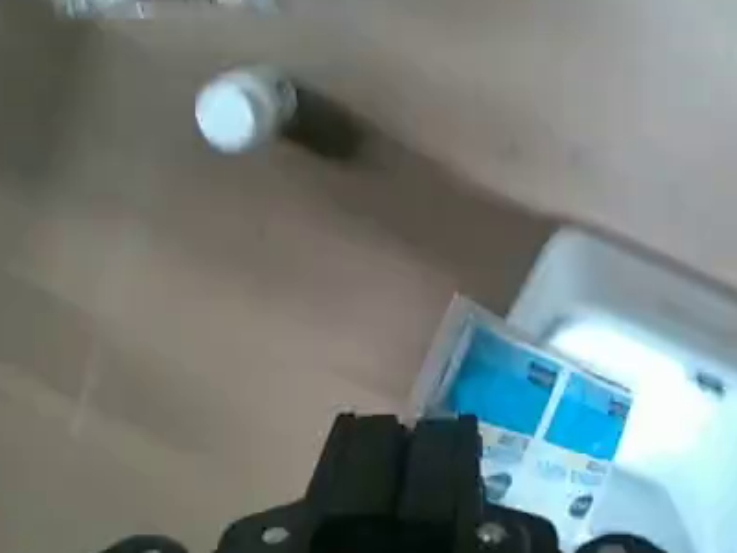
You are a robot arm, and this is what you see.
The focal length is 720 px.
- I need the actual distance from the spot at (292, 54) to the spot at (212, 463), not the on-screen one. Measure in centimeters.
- Just about 28 centimeters.
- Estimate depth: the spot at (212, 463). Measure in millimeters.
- 505 millimeters, roughly.
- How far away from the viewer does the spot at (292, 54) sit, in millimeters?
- 381 millimeters.
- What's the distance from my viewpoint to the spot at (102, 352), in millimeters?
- Somewhere near 489 millimeters.
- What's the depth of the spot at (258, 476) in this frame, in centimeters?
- Maybe 50 centimeters.
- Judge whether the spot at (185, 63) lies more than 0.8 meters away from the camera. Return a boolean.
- False
